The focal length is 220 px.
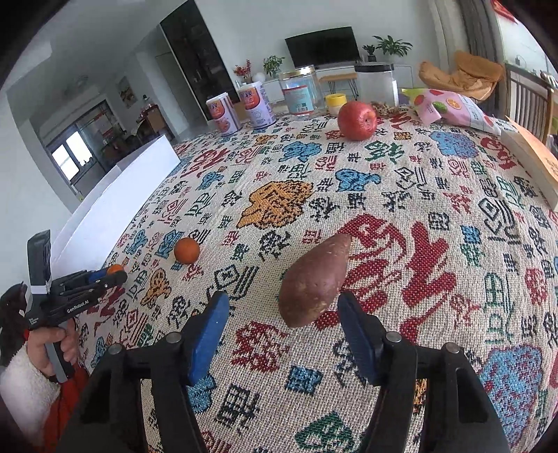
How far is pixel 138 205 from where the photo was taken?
0.421 metres

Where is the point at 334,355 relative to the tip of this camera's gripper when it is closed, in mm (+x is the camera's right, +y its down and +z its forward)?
(36, 46, 5)

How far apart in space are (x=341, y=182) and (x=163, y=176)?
18.07 inches

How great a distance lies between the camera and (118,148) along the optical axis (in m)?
3.428

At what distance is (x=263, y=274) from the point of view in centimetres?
20.1

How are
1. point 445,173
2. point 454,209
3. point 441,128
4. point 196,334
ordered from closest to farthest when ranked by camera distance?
point 196,334 < point 454,209 < point 445,173 < point 441,128

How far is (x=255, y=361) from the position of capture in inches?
5.80

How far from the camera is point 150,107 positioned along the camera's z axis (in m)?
3.065

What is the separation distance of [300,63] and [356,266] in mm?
3000

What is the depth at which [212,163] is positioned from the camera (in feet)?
1.431

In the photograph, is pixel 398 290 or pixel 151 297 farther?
pixel 151 297

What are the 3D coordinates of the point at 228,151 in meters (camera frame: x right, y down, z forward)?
(-0.119, -0.199, 0.447)

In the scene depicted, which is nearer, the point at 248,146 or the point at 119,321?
the point at 119,321

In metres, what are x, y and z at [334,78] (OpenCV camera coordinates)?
(0.586, -1.807, 1.855)

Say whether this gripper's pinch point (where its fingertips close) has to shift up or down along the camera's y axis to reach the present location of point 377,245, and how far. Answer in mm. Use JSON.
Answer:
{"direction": "up", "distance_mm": 31}

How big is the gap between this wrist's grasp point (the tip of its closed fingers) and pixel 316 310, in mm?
25

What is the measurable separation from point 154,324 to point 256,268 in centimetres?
13.5

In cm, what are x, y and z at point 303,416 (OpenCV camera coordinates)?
(1.5, 12.0, 10.9)

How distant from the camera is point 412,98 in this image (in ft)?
1.019

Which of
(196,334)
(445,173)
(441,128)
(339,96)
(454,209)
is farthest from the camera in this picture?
(339,96)

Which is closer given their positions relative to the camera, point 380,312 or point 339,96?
point 380,312

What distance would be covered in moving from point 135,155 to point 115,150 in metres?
4.788

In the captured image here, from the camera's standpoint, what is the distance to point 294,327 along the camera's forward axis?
0.140 m

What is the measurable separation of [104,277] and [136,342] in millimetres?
104

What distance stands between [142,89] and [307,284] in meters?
5.084

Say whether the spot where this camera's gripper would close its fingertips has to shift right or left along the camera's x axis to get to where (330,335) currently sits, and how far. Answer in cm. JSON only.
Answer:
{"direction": "right", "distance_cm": 3.4}

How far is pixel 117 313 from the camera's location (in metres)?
0.229
